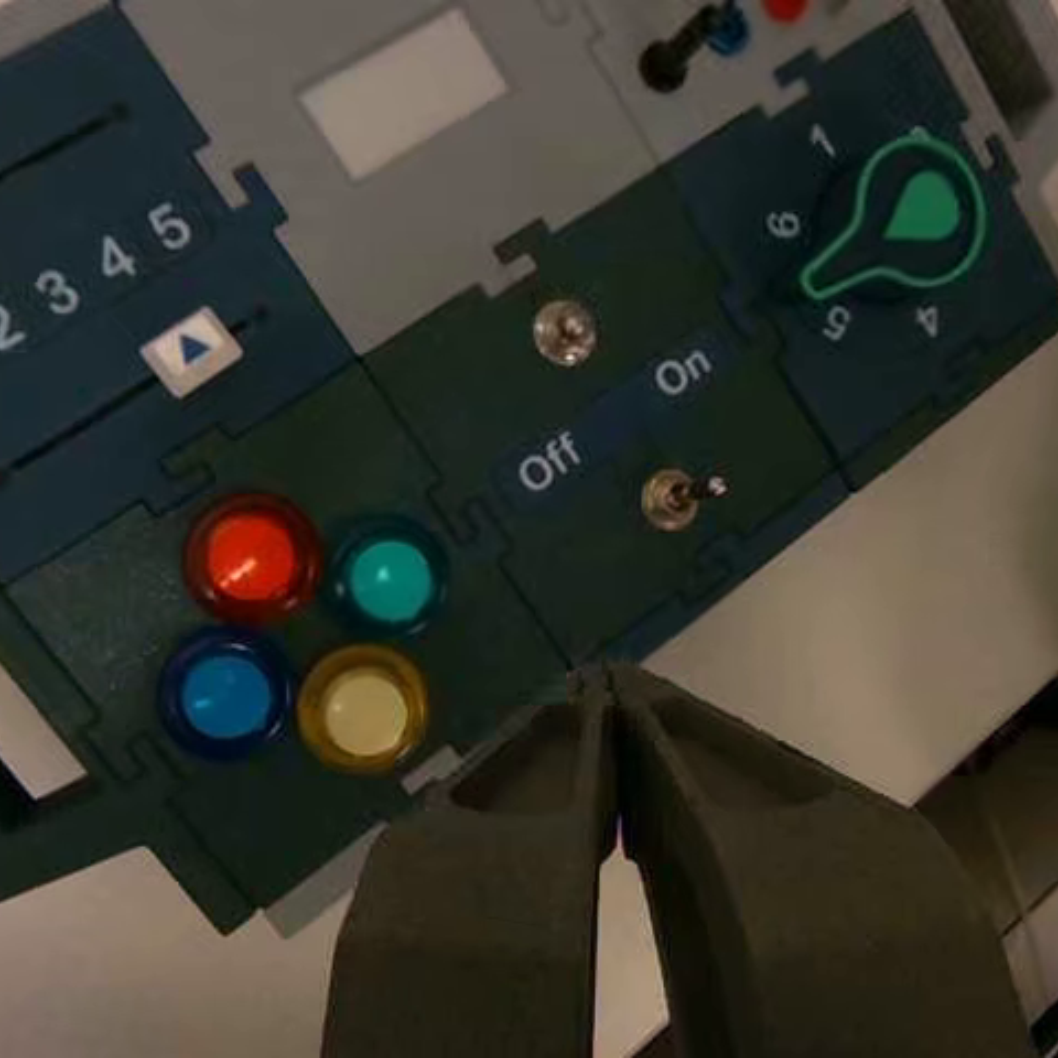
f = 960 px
Based on real dimensions, which is larger, the red button located at [254, 545] or the green button located at [389, 571]? -> The red button
Using the wrist camera's axes, express the position of the green button located at [389, 571] relative to the red button located at [254, 545] as left/right, up/down and forward/back distances. -> Right by 3.1 cm, down by 0.7 cm and forward by 0.8 cm
